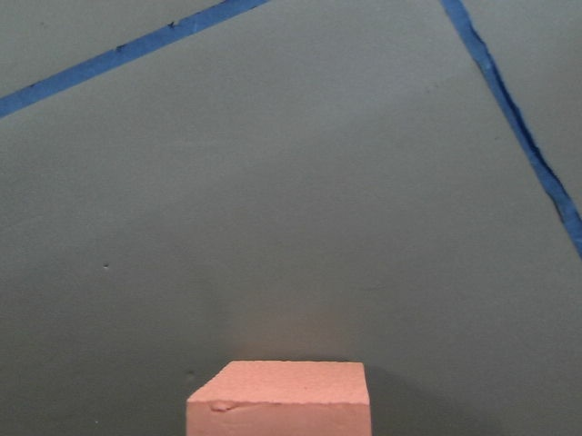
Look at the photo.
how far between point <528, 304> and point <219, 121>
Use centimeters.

Around 17.4 cm.

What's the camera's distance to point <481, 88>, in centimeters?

Around 21.2 cm.

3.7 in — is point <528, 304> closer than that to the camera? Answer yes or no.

No.

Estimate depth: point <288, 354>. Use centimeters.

Around 19.8 cm.

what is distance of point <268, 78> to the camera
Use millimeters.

Around 214 mm.

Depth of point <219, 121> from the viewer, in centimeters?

Around 21.1 cm.

